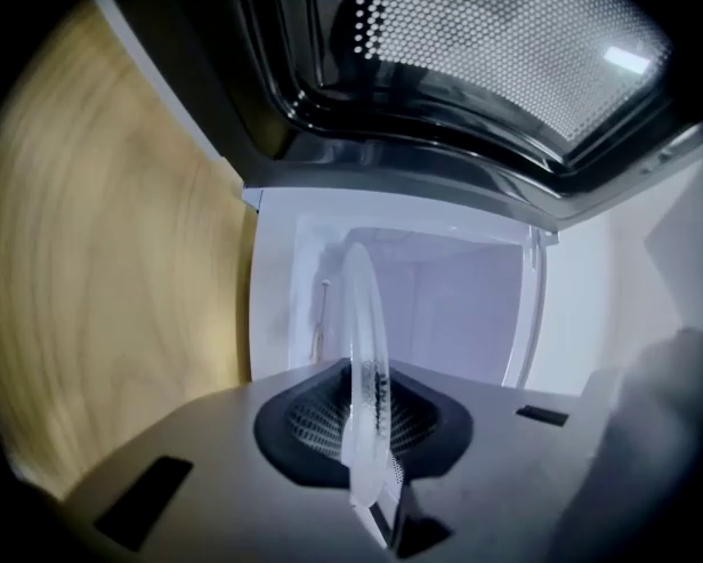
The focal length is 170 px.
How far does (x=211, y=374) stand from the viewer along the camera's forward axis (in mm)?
92

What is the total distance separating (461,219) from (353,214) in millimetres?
78

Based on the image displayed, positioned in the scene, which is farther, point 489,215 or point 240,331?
point 240,331

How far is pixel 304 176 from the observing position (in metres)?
0.084

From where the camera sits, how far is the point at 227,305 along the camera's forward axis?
110 mm

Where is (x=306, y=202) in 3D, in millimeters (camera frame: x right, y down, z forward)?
(-31, -53, 107)

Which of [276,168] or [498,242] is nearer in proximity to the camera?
[276,168]

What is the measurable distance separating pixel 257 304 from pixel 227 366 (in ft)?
0.192

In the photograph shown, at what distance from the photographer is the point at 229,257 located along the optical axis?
108 mm

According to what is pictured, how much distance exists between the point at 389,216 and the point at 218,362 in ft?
0.520

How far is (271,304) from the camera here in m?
0.112

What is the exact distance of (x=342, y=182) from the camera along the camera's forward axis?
0.088m

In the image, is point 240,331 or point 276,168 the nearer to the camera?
point 276,168

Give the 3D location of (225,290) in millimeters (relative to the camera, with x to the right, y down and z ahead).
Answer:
(-90, 7, 107)

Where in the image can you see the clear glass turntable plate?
(363,329)

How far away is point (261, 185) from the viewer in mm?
91

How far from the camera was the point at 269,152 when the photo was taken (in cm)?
6.6

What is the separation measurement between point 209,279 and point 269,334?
0.179ft
